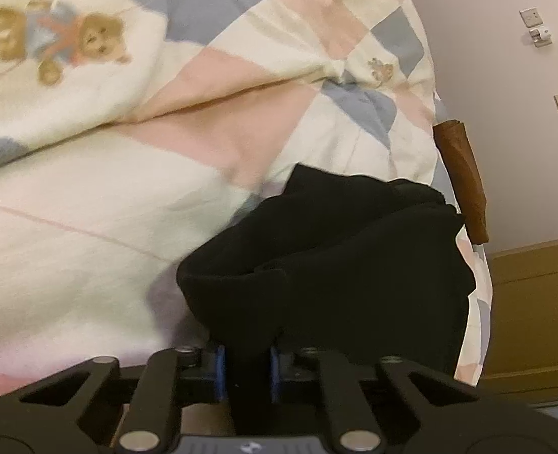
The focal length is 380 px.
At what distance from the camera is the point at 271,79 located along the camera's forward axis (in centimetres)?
27.5

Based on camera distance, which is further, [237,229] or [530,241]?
[530,241]

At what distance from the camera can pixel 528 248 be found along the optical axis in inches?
47.59

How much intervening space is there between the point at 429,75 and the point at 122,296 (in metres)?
0.77

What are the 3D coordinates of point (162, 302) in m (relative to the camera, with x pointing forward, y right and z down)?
(0.156, -0.050, 0.032)

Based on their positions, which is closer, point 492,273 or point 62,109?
point 62,109

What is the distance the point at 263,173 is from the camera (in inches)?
9.60

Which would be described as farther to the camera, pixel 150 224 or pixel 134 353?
pixel 150 224

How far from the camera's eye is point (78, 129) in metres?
0.15

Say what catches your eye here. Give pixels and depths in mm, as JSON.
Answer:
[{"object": "little teddy bear", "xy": [55, 37], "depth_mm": 139}, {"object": "brown wooden post", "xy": [463, 176], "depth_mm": 693}, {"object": "black cloth", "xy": [338, 272], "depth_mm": 198}, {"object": "soft blanket", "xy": [55, 221], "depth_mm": 128}]

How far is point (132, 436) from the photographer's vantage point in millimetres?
58

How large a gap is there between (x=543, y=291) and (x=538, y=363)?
39.3 centimetres

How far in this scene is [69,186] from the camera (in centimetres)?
13.8

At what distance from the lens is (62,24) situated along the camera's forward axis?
142 millimetres

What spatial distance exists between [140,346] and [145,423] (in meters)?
0.08

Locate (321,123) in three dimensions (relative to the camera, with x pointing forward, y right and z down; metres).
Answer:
(0.314, 0.037, -0.089)

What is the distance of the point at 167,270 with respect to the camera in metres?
0.16

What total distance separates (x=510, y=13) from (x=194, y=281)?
176.8cm
